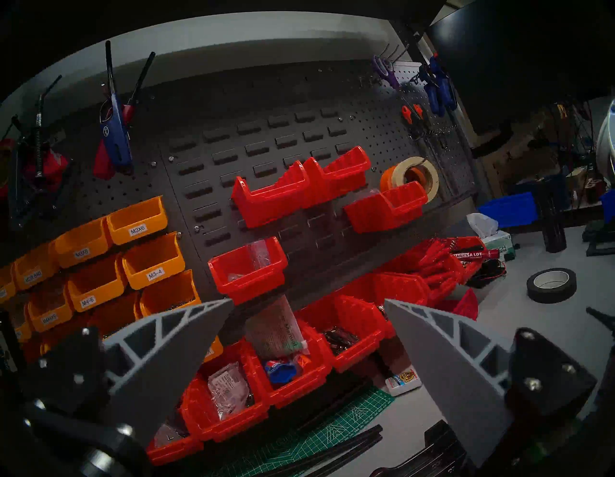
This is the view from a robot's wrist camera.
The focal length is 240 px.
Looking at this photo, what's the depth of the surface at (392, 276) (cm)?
~46.0 cm
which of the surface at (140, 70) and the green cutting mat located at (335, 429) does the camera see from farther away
the surface at (140, 70)
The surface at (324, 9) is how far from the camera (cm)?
~56.8 cm
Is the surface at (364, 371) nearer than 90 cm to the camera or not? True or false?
true
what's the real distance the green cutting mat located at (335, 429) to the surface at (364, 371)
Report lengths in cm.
~13.6 cm
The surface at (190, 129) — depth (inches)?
~18.0 in
